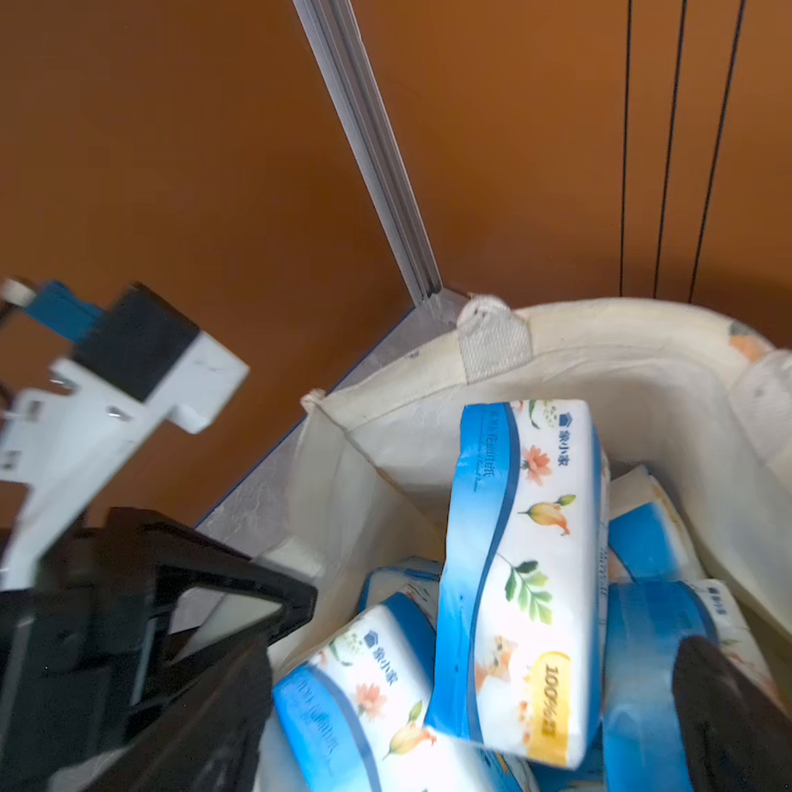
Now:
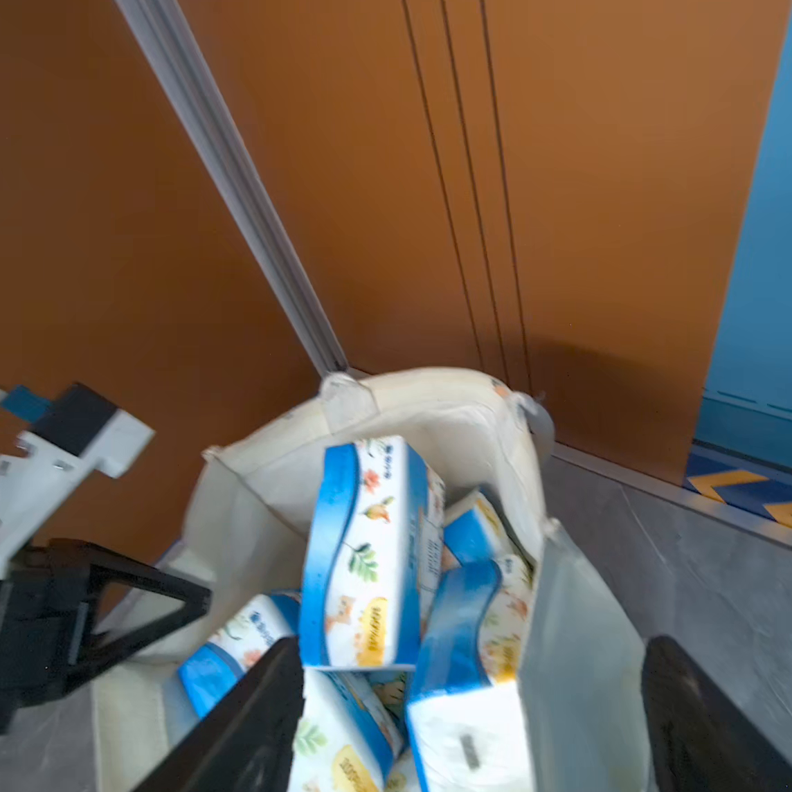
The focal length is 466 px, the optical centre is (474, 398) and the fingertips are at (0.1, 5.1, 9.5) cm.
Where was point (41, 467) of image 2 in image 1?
[88, 414]
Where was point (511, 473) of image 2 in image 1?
[759, 474]
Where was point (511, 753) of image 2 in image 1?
out of view
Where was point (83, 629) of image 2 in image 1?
[150, 655]
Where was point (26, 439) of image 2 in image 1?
[66, 370]
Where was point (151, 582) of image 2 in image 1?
[243, 583]
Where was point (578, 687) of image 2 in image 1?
out of view
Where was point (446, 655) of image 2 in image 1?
[666, 768]
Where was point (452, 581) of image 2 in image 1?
[629, 609]
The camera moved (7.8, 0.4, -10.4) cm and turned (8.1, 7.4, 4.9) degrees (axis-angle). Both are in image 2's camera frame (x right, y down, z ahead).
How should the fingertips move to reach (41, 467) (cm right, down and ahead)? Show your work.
Same point in image 1: (88, 414)
Lens distortion: small
Without the rotation = (88, 414) rotated by (-8.1, -7.4, -4.9) degrees = (-30, 529)
Parallax in x = -30 - 41 = -71 px
Pixels from centre = -30 - 474 = -504 px
Depth = (focal length * move right - pixels from centre * move ahead) / parallax = (466 * 7.8 - (-504) * (-10.4)) / (-71) = (3634.8 - 5241.6) / (-71) = -1606.8 / (-71) = 22.6 cm
Right of the camera ≈ -21.0 cm
Down from the camera ≈ 3.2 cm
From the fingertips = (right, down, depth) - fingertips = (-21.0, 3.2, 22.6) - (0.1, 5.1, 9.5) = (-21.1, -1.9, 13.1) cm
Would closing now pinch that exact spot? no
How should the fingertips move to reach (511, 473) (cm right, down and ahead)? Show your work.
Same point in image 1: (759, 474)
Lens distortion: small
Without the rotation = (759, 474) rotated by (-8.1, -7.4, -4.9) degrees = (696, 514)
Parallax in x = 696 - 511 = 185 px
Pixels from centre = 696 - 474 = 222 px
Depth = (focal length * move right - pixels from centre * move ahead) / parallax = (466 * 7.8 - 222 * (-10.4)) / 185 = (3634.8 - (-2308.8)) / 185 = 5943.6 / 185 = 32.1 cm
Right of the camera ≈ 2.6 cm
Down from the camera ≈ 4.8 cm
From the fingertips = (right, down, depth) - fingertips = (2.6, 4.8, 32.1) - (0.1, 5.1, 9.5) = (2.5, -0.3, 22.6) cm
Would closing now pinch that exact spot? no
